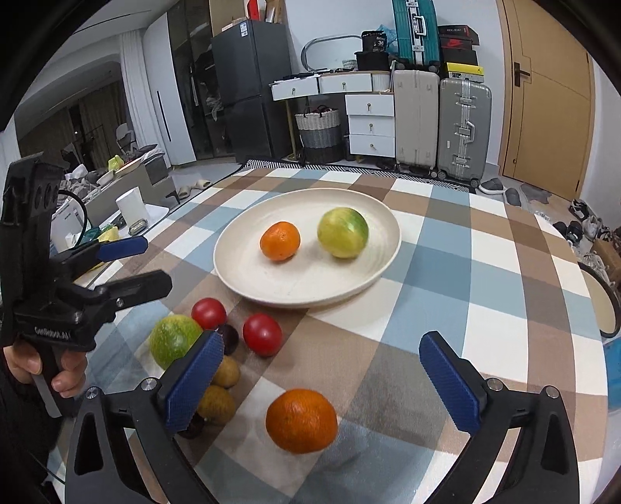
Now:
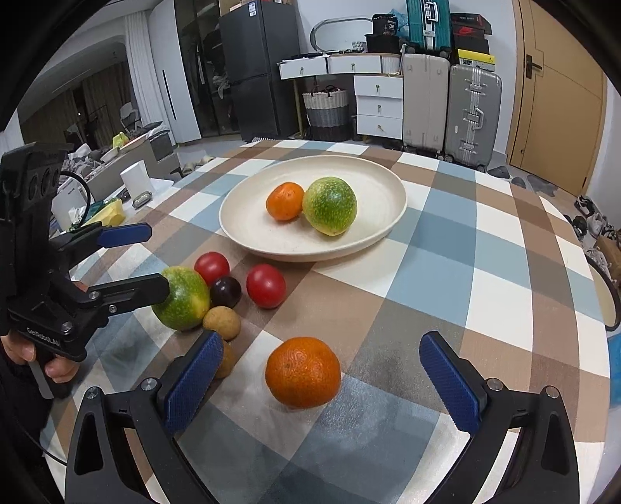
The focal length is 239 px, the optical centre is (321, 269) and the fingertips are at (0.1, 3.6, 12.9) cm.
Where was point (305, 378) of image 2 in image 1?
[303, 429]
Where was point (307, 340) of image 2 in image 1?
[304, 394]
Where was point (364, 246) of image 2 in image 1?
[359, 288]
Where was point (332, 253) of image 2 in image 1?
[326, 299]
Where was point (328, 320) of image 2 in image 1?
[325, 366]
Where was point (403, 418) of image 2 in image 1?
[399, 456]
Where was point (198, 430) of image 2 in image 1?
[204, 470]
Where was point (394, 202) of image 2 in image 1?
[388, 238]
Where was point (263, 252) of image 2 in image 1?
[258, 300]
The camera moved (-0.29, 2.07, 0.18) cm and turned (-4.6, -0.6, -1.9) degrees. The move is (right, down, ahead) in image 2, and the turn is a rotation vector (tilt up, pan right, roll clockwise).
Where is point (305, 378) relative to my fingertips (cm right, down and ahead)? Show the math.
Same point in image 1: (303, 429)
Lens distortion: too large to triangulate
Depth ~ 10.4 cm
Right of the camera ~ -0.8 cm
Down from the camera ~ 5.1 cm
From the fingertips = (right, down, depth) - fingertips = (-0.8, 5.1, 10.4) - (0.1, 3.6, 12.9) = (-0.9, 1.5, -2.5) cm
Between the fingers? maybe
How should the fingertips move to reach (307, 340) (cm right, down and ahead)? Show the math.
Same point in image 1: (304, 394)
Lens distortion: too large to triangulate
Depth ~ 12.1 cm
Right of the camera ~ -0.8 cm
Down from the camera ~ 3.8 cm
From the fingertips = (right, down, depth) - fingertips = (-0.8, 3.8, 12.1) - (0.1, 3.6, 12.9) = (-0.9, 0.2, -0.8) cm
Between the fingers? yes
